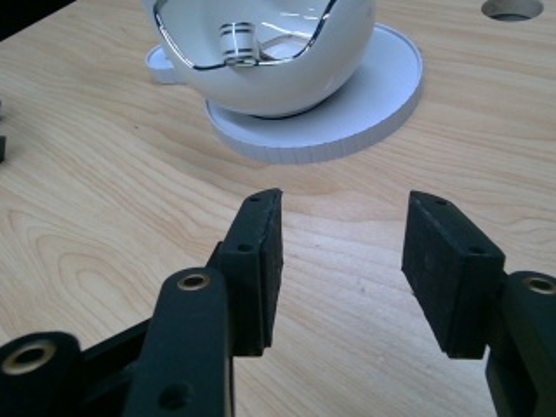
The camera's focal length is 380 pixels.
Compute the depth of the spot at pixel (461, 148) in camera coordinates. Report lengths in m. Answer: Approx. 0.227 meters.
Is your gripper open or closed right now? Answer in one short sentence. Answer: My gripper is open, with a clear gap between its fingers.
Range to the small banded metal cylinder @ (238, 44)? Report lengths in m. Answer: Approx. 0.192 meters.
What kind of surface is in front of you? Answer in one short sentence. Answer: It is a light surface with a wood-grain pattern.
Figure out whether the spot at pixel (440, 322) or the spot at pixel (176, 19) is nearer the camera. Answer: The spot at pixel (440, 322).
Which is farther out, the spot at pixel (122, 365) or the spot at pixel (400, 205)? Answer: The spot at pixel (400, 205).
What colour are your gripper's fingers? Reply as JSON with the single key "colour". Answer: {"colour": "black"}
